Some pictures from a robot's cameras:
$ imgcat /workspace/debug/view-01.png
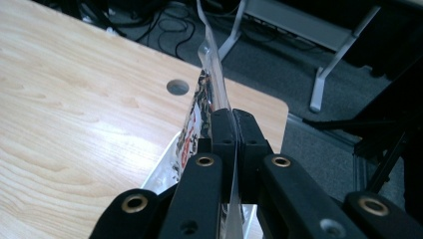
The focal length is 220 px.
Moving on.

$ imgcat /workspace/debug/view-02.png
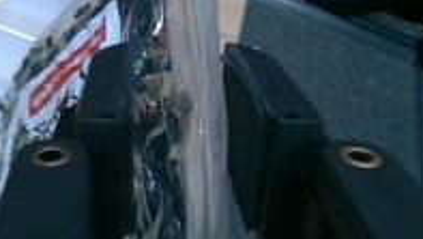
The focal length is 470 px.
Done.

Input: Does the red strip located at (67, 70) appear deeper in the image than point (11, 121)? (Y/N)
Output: N.
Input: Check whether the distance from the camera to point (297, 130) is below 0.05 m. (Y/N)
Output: N.
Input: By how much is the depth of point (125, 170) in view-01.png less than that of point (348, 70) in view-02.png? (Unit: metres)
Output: 0.9
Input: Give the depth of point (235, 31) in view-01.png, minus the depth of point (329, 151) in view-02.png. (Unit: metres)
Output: 1.5
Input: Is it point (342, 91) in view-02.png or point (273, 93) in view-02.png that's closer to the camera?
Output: point (273, 93) in view-02.png
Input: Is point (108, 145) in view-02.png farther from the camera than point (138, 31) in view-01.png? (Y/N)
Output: N.
